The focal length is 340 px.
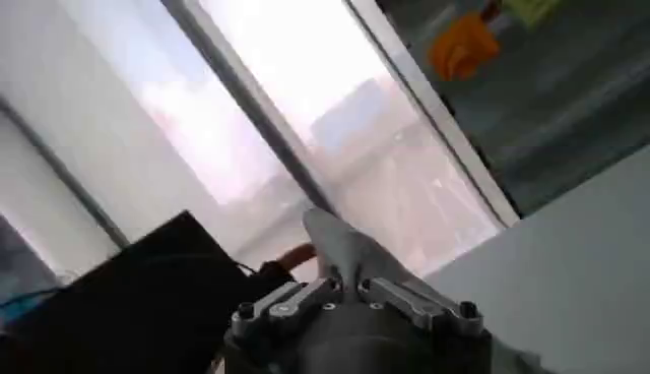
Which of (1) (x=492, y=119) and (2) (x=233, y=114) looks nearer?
(1) (x=492, y=119)

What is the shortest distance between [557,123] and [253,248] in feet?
5.25

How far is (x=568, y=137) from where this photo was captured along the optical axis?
1329 mm

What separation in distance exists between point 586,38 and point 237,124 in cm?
160.0

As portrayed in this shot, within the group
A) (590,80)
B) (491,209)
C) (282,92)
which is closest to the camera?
(590,80)

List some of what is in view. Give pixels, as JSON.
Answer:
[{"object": "shirt", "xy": [345, 244]}]

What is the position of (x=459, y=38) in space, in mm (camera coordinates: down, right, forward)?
(-460, 401, 1001)

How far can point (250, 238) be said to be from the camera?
1985mm

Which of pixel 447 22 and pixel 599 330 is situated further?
pixel 447 22

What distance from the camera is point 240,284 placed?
0.89 meters

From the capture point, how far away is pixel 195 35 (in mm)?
1730

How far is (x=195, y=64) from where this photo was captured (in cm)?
177.4

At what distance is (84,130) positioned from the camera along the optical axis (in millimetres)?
1963

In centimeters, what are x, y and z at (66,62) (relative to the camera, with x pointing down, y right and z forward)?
(-72.6, -146.4, 187.4)

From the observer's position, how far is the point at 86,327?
24.23 inches

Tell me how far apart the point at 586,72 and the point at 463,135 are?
624 millimetres

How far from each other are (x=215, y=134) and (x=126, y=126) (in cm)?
54.3

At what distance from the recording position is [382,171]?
1736mm
